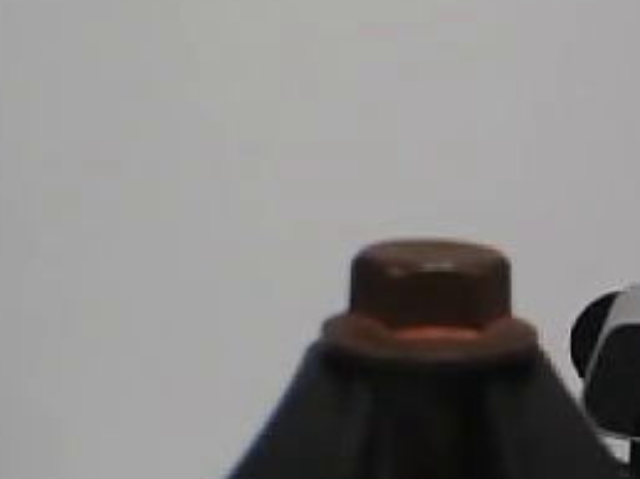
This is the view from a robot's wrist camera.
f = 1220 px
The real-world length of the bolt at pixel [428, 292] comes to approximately 14 millimeters.
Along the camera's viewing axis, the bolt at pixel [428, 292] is 107 millimeters out.
